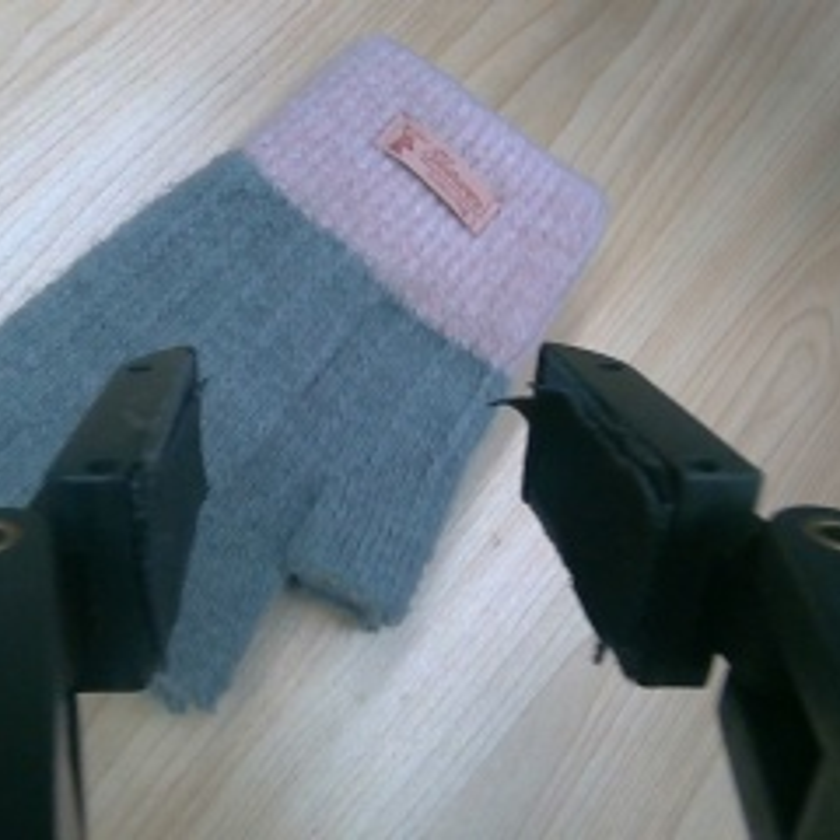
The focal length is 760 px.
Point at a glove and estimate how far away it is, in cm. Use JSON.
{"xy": [274, 369], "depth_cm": 17.9}
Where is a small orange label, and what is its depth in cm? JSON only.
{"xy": [435, 169], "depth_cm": 17.4}
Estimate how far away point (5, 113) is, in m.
0.202
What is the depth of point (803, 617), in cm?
6.2
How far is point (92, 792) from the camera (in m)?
0.162
